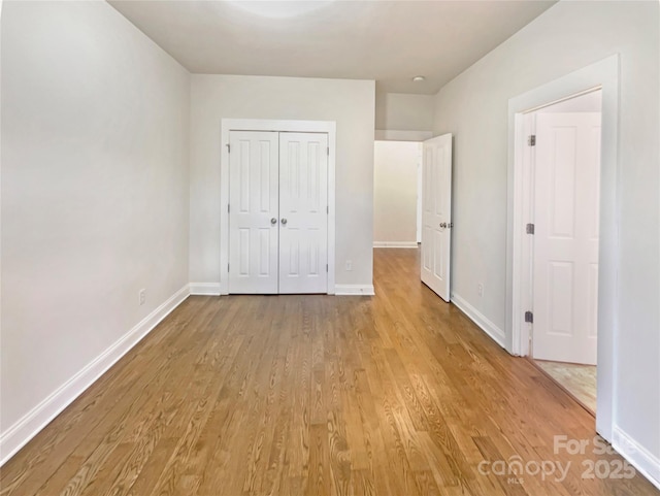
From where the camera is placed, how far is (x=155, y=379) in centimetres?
264

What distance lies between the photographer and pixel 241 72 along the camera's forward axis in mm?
4406

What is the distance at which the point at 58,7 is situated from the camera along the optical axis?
2.21 metres

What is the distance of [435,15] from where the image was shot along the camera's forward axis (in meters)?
2.85

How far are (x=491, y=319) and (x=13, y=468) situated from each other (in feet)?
11.4

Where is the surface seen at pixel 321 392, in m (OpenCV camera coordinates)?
(-0.06, 0.94, 2.48)

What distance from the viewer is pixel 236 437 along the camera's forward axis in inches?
79.4

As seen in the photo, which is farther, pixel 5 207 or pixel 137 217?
pixel 137 217

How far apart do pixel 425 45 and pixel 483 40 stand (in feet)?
1.60

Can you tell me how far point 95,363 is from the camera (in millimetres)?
2631

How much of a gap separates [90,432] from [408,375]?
77.6 inches

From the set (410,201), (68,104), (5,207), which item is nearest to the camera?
(5,207)

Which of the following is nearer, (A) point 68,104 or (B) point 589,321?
(A) point 68,104

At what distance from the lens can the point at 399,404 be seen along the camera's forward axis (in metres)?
2.34

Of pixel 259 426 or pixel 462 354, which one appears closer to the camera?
pixel 259 426

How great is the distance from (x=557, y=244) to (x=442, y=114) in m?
2.67

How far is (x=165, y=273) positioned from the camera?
395cm

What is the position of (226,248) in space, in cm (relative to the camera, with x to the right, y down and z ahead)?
(-128, 0, 473)

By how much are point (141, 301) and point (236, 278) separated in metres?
1.49

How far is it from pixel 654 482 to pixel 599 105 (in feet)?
8.09

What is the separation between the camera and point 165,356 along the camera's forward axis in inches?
118

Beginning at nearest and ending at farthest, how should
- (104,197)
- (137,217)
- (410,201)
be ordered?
(104,197), (137,217), (410,201)

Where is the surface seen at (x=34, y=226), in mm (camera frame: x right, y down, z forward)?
(-1584, -116, 2047)
